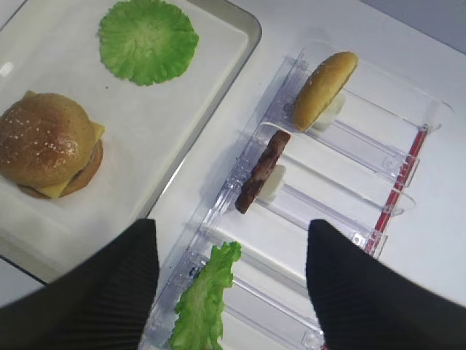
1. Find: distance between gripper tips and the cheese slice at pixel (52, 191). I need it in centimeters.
Approximately 27.5 centimeters.
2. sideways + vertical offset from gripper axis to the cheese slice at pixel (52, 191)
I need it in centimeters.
Go 17.0 centimeters to the left and 8.0 centimeters down.
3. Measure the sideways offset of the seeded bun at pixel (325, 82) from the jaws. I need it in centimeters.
Roughly 8.6 centimeters to the right.
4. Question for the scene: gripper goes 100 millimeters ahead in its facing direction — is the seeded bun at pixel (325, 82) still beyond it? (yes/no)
yes
